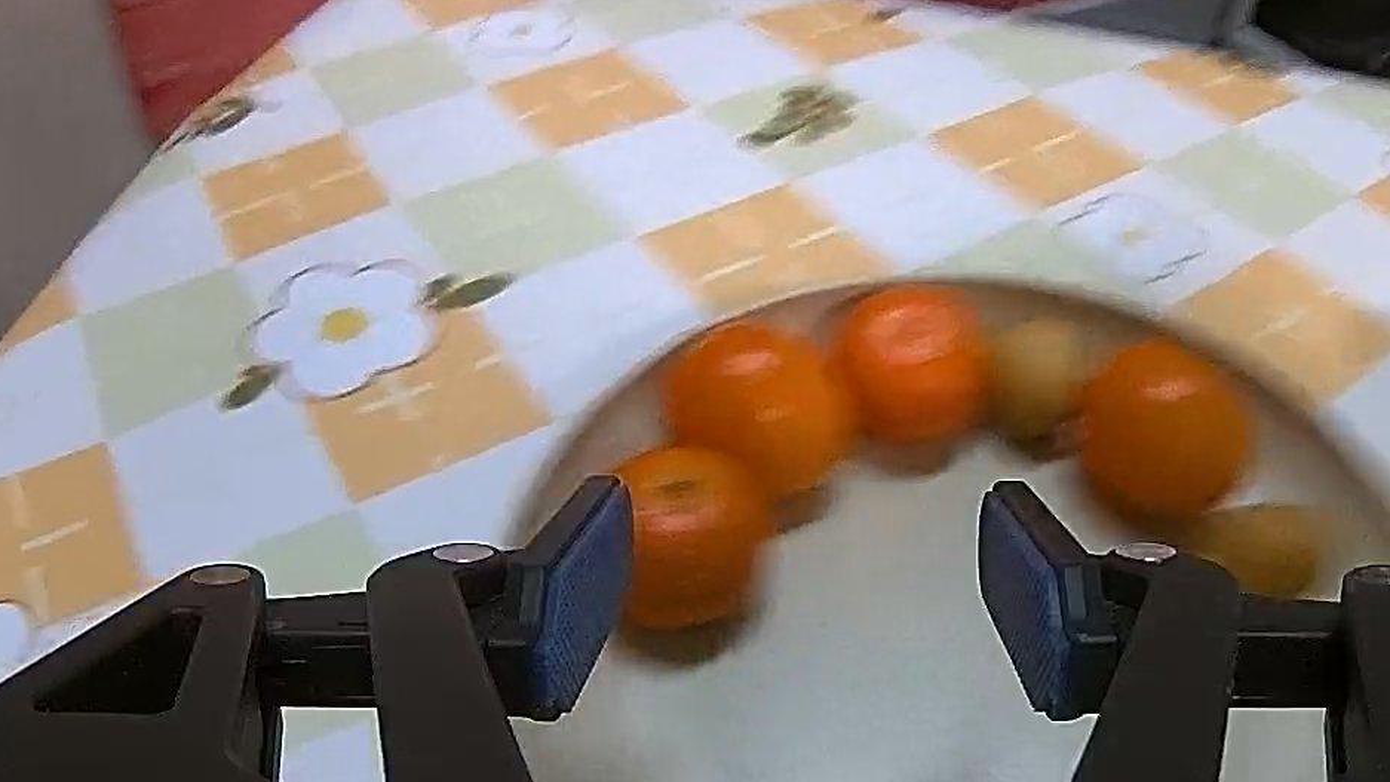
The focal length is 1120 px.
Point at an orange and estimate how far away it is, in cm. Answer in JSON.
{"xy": [693, 531], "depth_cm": 20.9}
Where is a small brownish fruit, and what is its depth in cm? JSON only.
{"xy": [1039, 376], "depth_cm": 25.4}
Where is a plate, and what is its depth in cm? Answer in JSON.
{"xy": [913, 695], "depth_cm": 21.1}
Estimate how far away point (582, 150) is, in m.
0.365
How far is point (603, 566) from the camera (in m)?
0.127
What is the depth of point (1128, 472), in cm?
23.4
